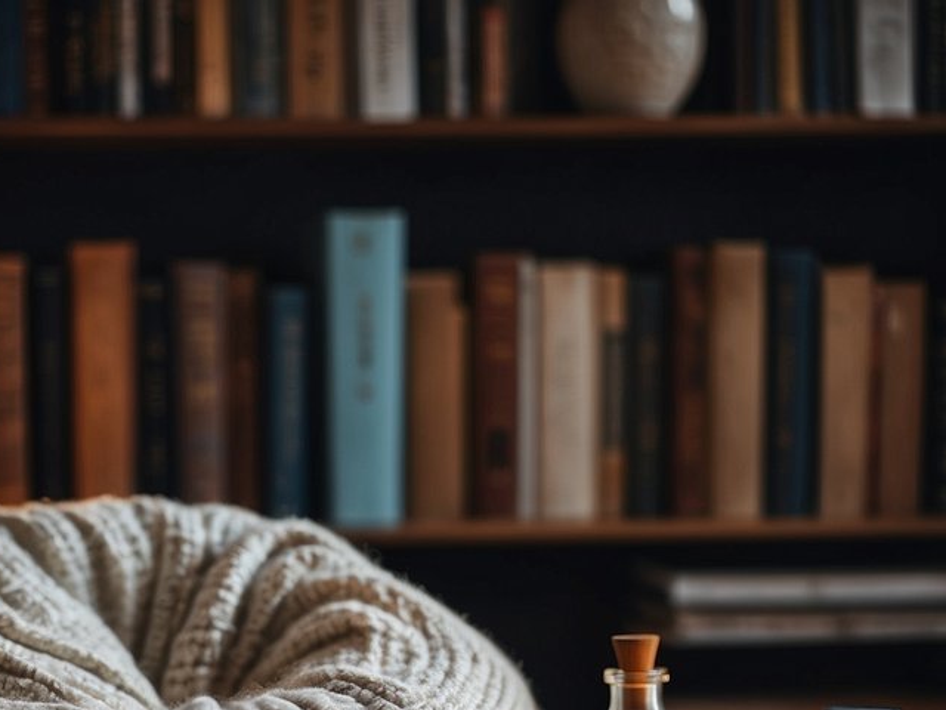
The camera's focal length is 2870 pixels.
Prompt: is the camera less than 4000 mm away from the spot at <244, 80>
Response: Yes

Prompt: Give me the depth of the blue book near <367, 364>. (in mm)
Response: 2113

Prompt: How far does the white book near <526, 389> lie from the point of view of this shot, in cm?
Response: 215

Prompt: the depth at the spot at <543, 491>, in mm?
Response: 2167

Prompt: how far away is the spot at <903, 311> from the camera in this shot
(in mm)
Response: 2193

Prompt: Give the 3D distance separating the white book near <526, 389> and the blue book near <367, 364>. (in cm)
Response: 13

